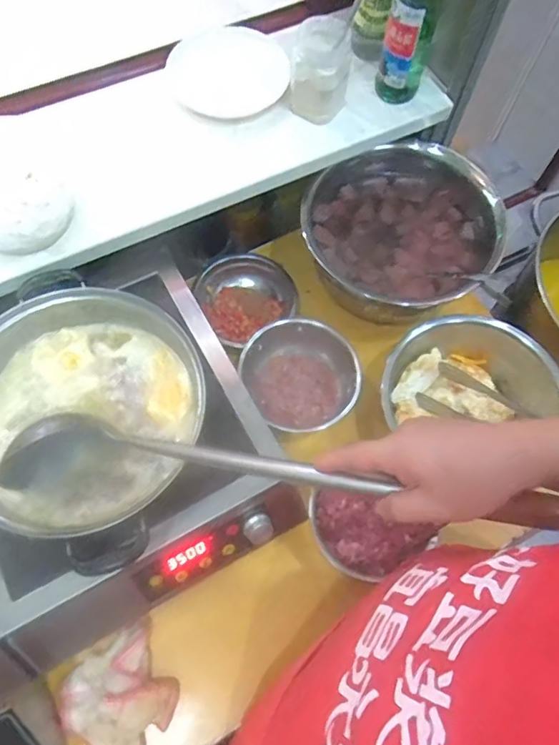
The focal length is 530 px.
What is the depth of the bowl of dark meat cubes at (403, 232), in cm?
82.1
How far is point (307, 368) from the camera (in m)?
0.74
